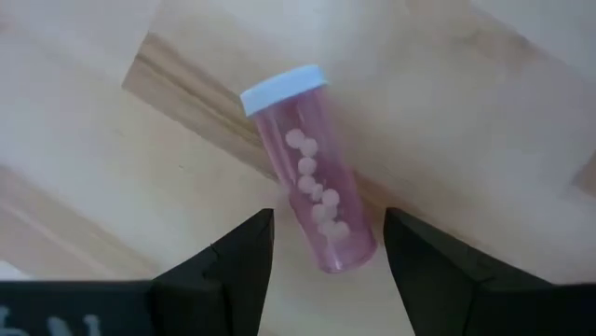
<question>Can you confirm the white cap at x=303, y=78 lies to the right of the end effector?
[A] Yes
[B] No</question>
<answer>B</answer>
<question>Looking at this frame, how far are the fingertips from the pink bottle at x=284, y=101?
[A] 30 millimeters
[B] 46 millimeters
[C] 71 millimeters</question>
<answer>B</answer>
